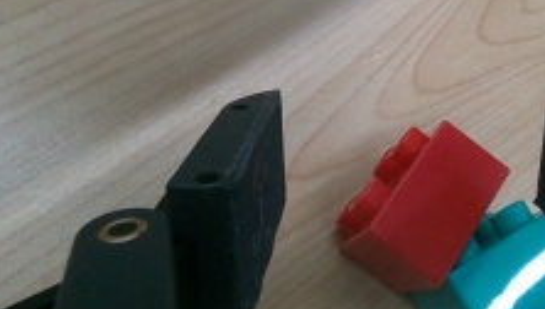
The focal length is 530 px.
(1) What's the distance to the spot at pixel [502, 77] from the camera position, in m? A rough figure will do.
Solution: About 0.15 meters
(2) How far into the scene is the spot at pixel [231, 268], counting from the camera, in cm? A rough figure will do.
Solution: About 8 centimeters
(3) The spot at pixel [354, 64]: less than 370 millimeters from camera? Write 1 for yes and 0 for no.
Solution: 1
